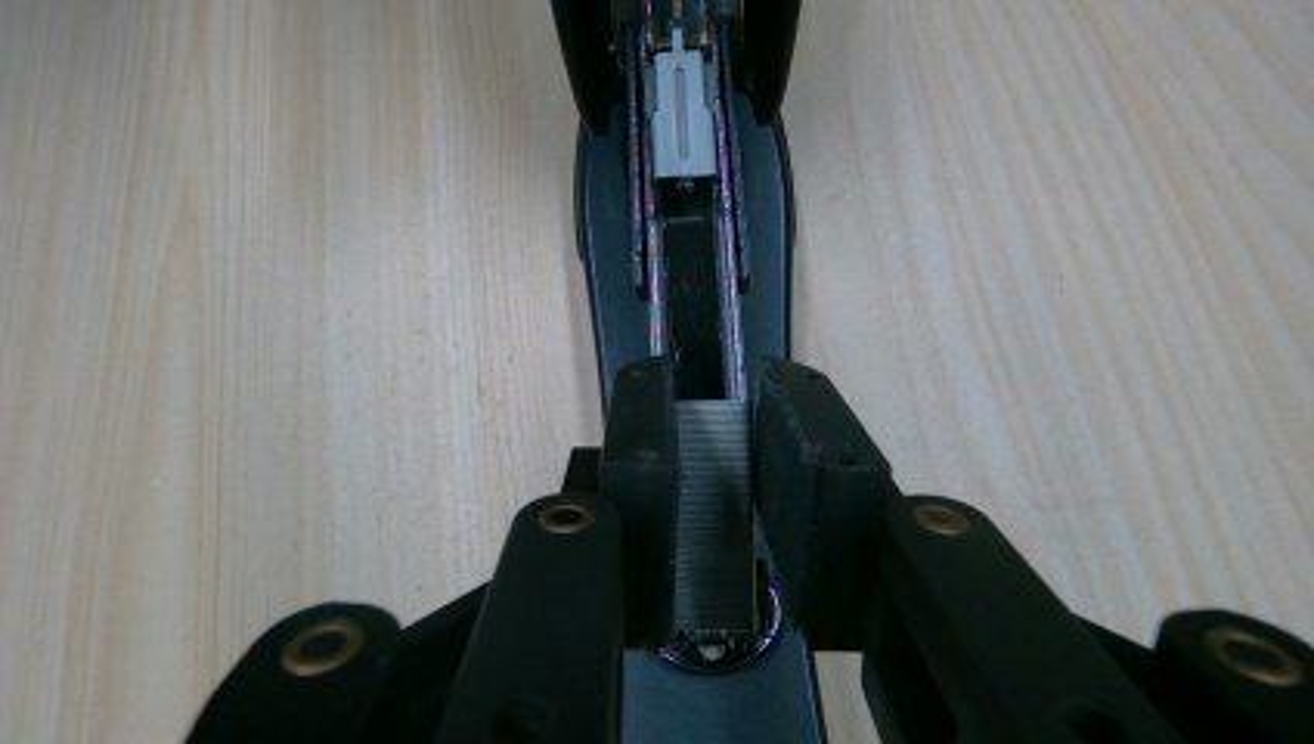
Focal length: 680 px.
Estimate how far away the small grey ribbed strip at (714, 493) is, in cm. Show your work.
Physical size: about 3.4 cm
Edges: (714, 401), (714, 630)
Size in pixels = 630 - 401 = 229 px
Depth = focal length * physical size / size in pixels = 680 * 3.4 / 229 = 10.1 cm
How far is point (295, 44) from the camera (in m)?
0.20
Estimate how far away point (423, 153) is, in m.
0.18
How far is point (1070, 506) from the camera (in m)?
0.15
